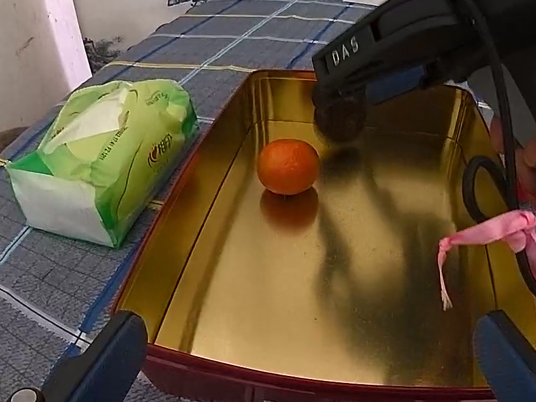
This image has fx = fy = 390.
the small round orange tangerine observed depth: 235 mm
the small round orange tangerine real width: 39 mm
